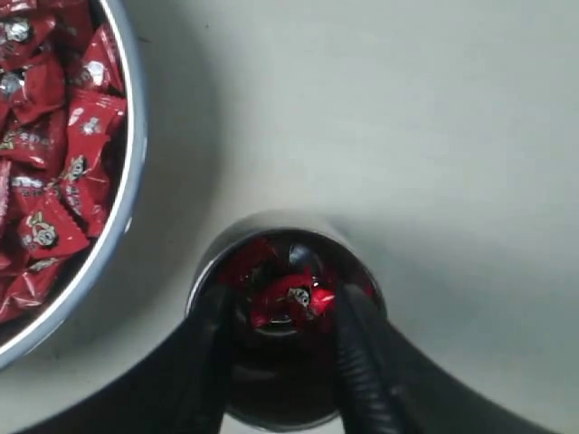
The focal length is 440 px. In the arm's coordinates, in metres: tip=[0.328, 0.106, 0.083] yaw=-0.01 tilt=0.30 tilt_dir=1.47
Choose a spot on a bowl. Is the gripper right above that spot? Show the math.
Bowl: at (23, 334)
Where the gripper would land: (278, 262)
Gap right in the image: about -0.100 m
Gap up in the image: about -0.028 m
Image right, in the arm's axes = (cos(yaw), sin(yaw)) = (cos(-0.01), sin(-0.01)) = (1.000, -0.010)
Image up, in the arm's axes = (-sin(yaw), cos(yaw)) = (0.010, 1.000)
Move = gap right * image right + gap up * image up = -0.100 * (1.000, -0.010) + (-0.028) * (0.010, 1.000) = (-0.100, -0.027) m
New position = tip + move = (0.328, 0.106) + (-0.100, -0.027) = (0.228, 0.079) m
Length of the move = sqrt((-0.100)^2 + (-0.027)^2) = 0.104 m
Lined up (within 0.02 m)? 0.104 >= 0.02, so no
